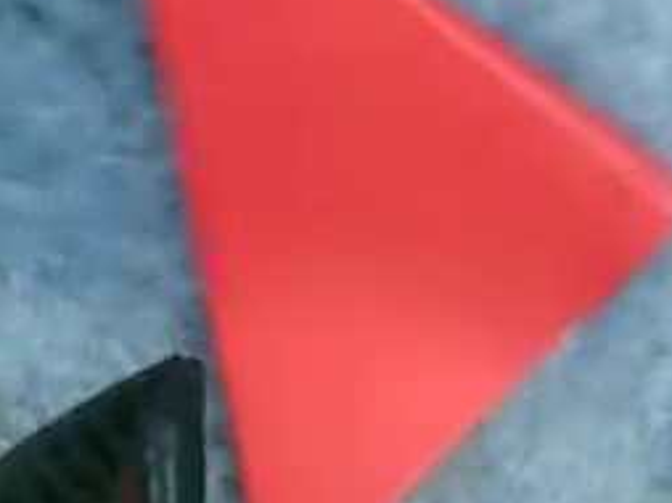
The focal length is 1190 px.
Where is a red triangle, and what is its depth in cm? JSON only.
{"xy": [369, 234], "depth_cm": 11.7}
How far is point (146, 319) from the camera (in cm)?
13.1
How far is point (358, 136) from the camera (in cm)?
11.3
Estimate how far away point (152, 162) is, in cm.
12.3
